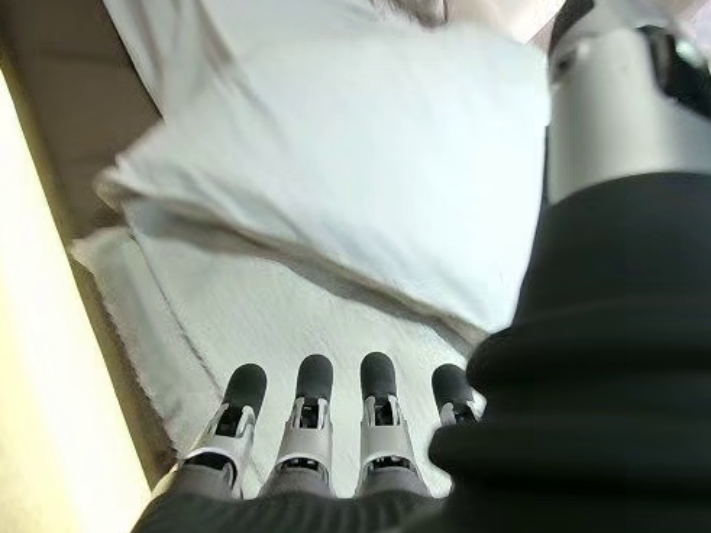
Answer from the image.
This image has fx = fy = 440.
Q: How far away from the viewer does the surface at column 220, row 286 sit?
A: 435mm
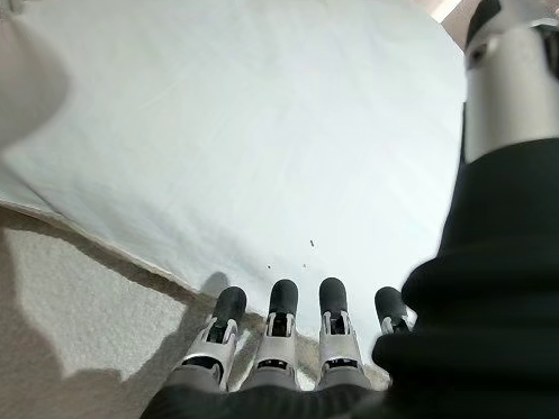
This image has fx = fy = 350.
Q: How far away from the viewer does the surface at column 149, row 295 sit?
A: 288mm
